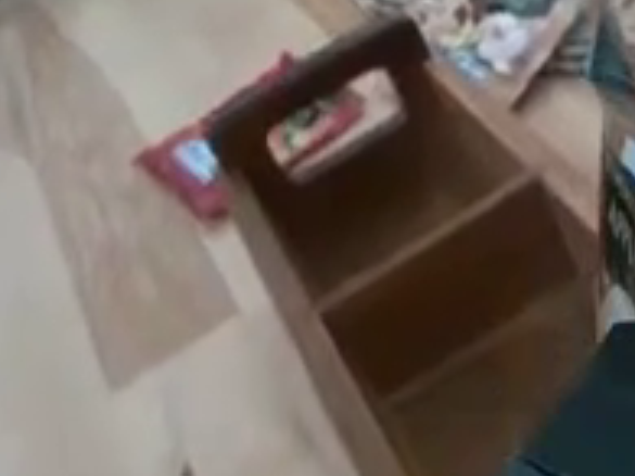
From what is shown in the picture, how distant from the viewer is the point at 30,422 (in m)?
0.359

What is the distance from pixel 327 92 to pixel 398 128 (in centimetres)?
2.7

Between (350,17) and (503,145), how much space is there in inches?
8.30

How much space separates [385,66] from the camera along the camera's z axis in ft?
1.035

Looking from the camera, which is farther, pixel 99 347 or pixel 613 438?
pixel 99 347

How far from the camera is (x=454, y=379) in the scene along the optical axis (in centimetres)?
27.6

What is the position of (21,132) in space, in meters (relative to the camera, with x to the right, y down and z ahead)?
(-0.129, -0.049, 0.519)

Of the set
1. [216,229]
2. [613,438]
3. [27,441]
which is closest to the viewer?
[613,438]

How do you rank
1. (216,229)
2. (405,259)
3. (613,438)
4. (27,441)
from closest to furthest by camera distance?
1. (613,438)
2. (405,259)
3. (27,441)
4. (216,229)

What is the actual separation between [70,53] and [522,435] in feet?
1.245

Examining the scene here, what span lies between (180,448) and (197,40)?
247 millimetres

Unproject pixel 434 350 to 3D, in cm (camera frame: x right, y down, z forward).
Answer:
(3.1, 2.9, 27.5)

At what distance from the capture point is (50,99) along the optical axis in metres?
0.534

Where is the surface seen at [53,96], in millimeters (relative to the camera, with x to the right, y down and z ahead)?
(-119, -67, 532)

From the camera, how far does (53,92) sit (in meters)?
0.535

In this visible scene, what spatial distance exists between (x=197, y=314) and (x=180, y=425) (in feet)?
0.152

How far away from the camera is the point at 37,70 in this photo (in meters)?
0.564

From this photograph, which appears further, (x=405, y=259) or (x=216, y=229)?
(x=216, y=229)

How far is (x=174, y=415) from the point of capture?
1.086 ft

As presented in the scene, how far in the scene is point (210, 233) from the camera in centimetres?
39.1

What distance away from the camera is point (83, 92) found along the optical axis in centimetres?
52.1

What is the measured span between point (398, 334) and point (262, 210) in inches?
2.44
